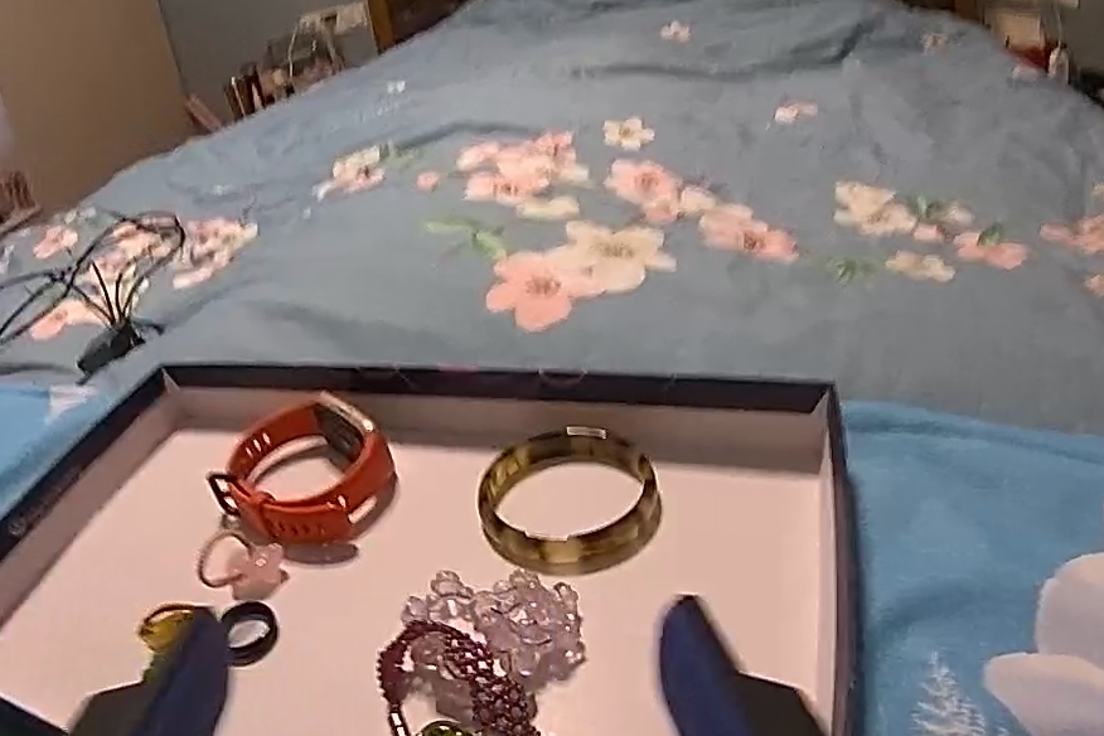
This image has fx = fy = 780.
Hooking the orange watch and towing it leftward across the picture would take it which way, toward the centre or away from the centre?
away from the centre

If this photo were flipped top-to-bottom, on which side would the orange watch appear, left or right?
left

